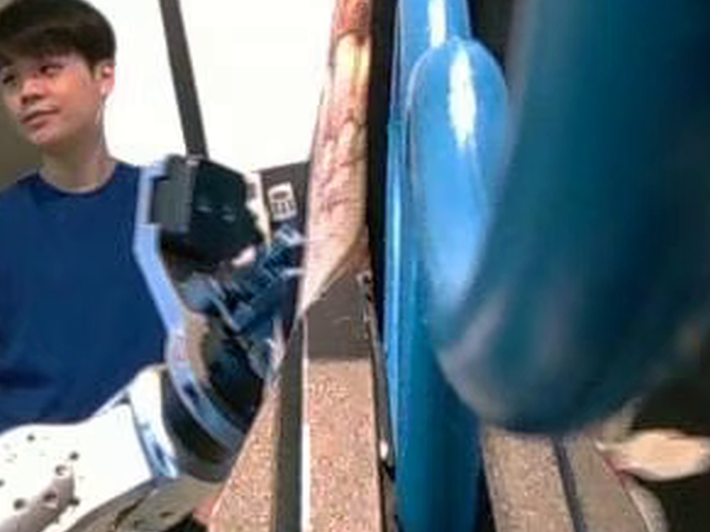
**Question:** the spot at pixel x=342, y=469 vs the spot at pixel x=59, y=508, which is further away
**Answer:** spot at pixel x=59, y=508

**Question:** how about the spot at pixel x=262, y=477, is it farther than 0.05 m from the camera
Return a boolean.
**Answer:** True

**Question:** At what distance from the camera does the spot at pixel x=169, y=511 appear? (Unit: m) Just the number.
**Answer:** 0.405

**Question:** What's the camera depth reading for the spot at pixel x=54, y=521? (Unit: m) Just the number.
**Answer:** 0.386

